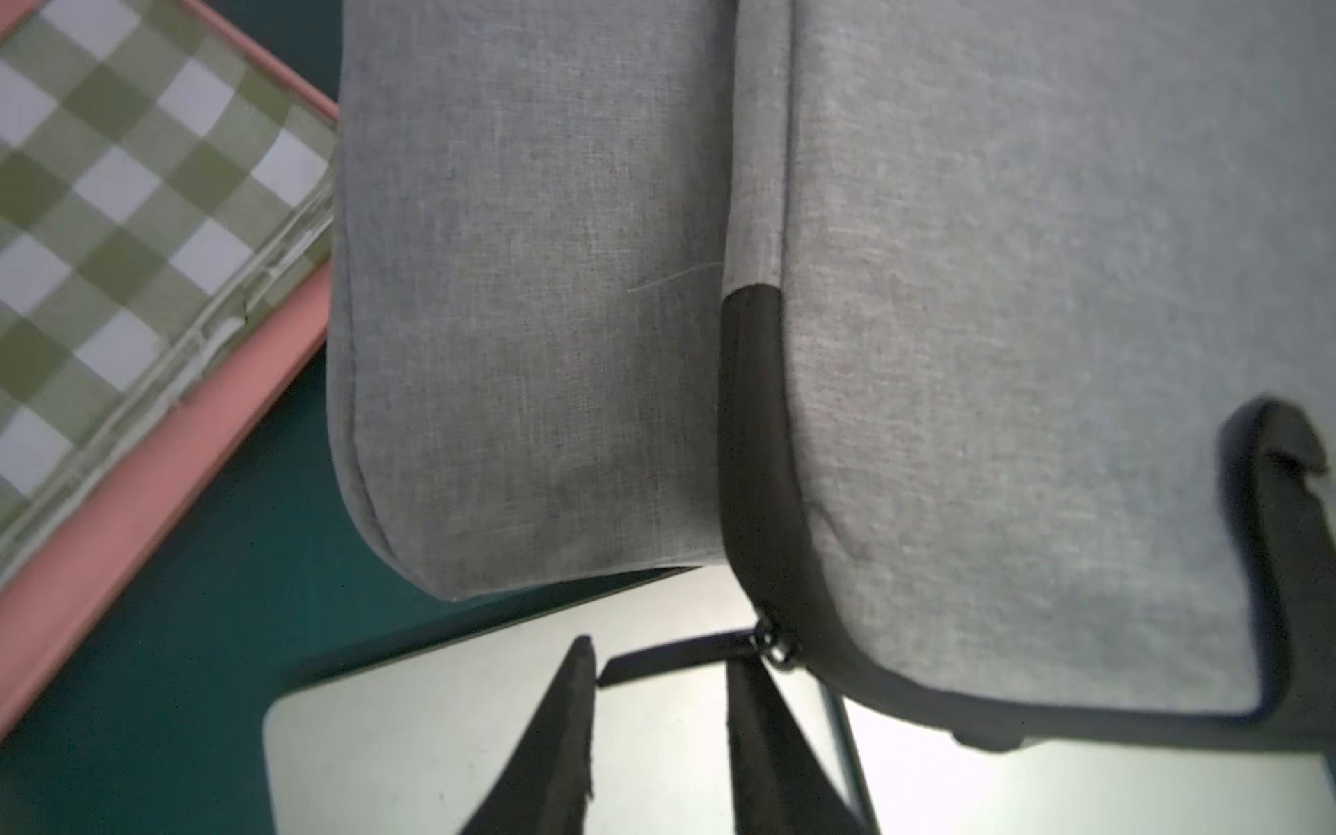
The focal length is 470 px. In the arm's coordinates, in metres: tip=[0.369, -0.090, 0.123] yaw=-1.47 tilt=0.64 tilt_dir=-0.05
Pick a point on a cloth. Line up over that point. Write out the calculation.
Cloth: pixel (169, 193)
Where the gripper would land: (636, 578)
Offset right in the picture ≈ -0.197 m
Offset up in the picture ≈ 0.149 m
Picture right, in the arm's axes = (cos(yaw), sin(yaw)) = (cos(-1.47), sin(-1.47)) = (0.101, -0.995)
Picture up, in the arm's axes = (-sin(yaw), cos(yaw)) = (0.995, 0.101)
Move = offset right × picture right + offset up × picture up = -0.197 × (0.101, -0.995) + 0.149 × (0.995, 0.101) = (0.128, 0.211) m
Target = tip + move = (0.369, -0.090) + (0.128, 0.211) = (0.497, 0.121) m
Distance to move = √(0.128² + 0.211²) = 0.247 m
Lined up before the move (within 0.02 m)? 0.247 ≥ 0.02, so no
